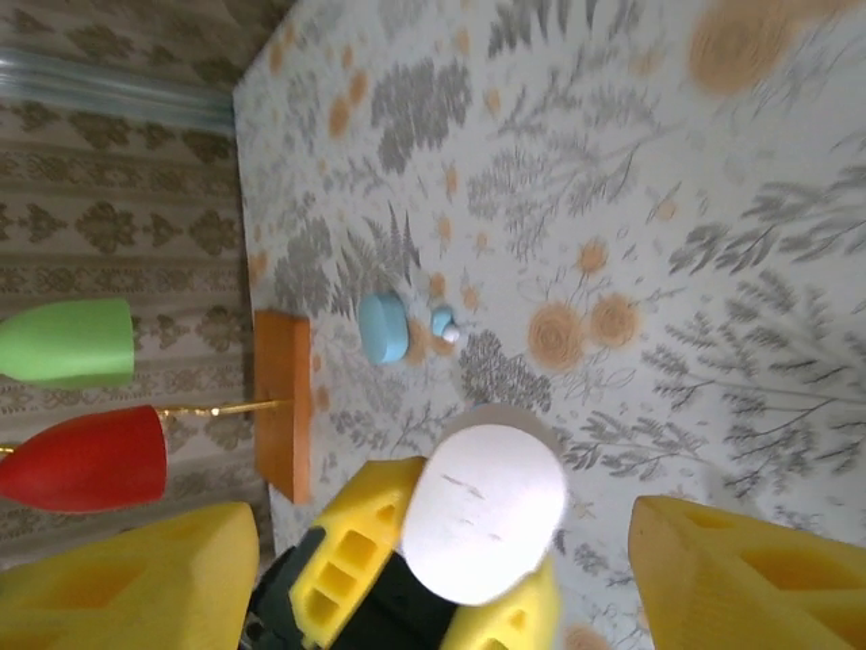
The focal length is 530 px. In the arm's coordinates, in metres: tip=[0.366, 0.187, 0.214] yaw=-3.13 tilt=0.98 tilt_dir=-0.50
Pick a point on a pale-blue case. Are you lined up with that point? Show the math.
Pale-blue case: at (386, 329)
Spot straight below the gripper: (824, 400)
Error right in the image ≈ -0.285 m
Error up in the image ≈ 0.027 m
Image right, in the arm's axes = (cos(yaw), sin(yaw)) = (cos(-3.13), sin(-3.13)) = (-1.000, -0.012)
Image up, in the arm's axes = (-sin(yaw), cos(yaw)) = (0.012, -1.000)
Move = error right × image right + error up × image up = -0.285 × (-1.000, -0.012) + 0.027 × (0.012, -1.000) = (0.285, -0.024) m
Goal = tip + move = (0.366, 0.187) + (0.285, -0.024) = (0.651, 0.163) m
Length of the move = √(0.285² + (-0.024)²) = 0.286 m
Lined up (within 0.02 m)? 0.286 ≥ 0.02, so no
